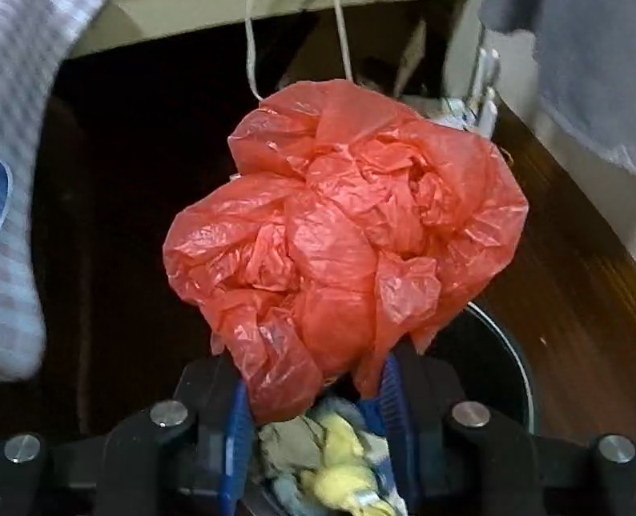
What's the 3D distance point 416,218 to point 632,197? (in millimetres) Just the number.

647

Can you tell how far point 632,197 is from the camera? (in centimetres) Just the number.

58.9

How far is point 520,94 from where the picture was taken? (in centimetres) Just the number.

78.9

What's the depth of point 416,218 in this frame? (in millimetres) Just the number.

103

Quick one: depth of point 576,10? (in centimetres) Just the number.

36.4

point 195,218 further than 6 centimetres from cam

yes

